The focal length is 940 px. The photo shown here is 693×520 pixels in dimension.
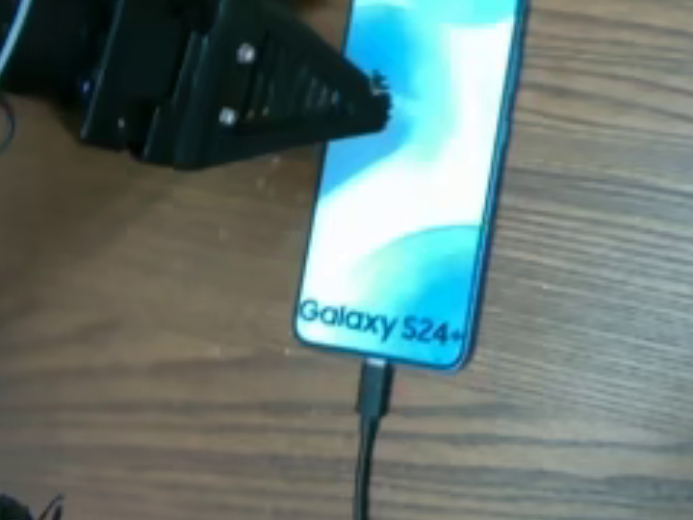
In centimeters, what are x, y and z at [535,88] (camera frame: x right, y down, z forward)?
(7.6, -6.9, 36.8)

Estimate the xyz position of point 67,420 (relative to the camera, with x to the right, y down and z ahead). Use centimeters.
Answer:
(-11.8, 6.9, 44.5)

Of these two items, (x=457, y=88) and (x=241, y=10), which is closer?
(x=241, y=10)

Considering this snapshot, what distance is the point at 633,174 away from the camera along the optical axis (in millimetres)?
349

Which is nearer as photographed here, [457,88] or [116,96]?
[116,96]

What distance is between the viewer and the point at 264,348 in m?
0.408

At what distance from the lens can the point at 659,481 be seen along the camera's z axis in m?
0.336

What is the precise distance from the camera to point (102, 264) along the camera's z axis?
1.460 ft

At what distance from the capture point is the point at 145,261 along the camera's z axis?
436mm

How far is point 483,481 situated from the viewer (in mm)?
364

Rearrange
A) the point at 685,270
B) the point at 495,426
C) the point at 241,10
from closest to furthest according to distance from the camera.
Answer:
1. the point at 241,10
2. the point at 685,270
3. the point at 495,426

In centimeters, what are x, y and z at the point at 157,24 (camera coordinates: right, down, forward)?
(-5.6, -7.2, 30.0)

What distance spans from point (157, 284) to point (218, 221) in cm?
3.9

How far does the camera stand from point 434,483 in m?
0.372

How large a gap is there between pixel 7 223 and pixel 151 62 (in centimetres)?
19.6

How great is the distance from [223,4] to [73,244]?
7.56 inches

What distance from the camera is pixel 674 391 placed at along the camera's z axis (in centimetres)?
33.7

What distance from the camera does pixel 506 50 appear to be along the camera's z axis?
36.4 cm

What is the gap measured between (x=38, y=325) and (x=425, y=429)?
189mm

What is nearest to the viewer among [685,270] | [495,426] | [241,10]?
[241,10]

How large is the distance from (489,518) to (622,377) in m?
0.075

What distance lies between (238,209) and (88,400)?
0.107m
